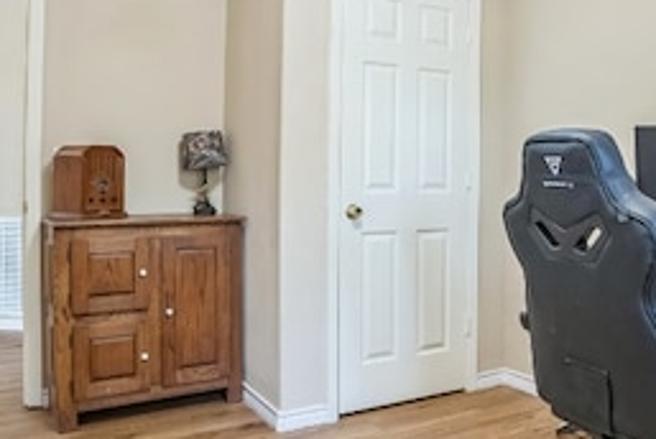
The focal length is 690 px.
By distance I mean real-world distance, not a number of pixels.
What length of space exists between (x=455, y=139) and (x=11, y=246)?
3.77m

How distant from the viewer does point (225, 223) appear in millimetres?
3622

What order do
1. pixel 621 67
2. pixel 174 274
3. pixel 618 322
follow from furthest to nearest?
pixel 174 274, pixel 621 67, pixel 618 322

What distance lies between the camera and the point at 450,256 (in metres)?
3.63

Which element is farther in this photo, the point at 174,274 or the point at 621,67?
the point at 174,274

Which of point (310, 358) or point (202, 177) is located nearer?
point (310, 358)

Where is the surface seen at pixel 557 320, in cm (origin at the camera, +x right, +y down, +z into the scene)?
(64, 28, 184)

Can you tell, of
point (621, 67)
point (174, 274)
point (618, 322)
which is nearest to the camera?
point (618, 322)

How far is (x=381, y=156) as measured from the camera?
3.45m

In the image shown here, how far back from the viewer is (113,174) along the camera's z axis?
12.0 feet

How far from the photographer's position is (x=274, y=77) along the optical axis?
3.29 meters

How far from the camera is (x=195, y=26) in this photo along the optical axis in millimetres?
3932

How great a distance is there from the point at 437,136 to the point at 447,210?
396mm

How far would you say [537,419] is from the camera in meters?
3.22

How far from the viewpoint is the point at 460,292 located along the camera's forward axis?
3663 mm

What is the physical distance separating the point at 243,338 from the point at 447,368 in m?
1.07

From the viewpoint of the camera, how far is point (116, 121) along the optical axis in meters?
3.85

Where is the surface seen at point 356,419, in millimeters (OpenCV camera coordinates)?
(162, 952, 3365)

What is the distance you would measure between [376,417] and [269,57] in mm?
1799

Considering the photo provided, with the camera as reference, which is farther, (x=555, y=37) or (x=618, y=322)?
(x=555, y=37)

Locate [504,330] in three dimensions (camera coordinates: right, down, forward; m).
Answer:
(1.00, 0.62, 3.78)

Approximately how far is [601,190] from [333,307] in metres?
1.91

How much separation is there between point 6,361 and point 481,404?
2964 mm
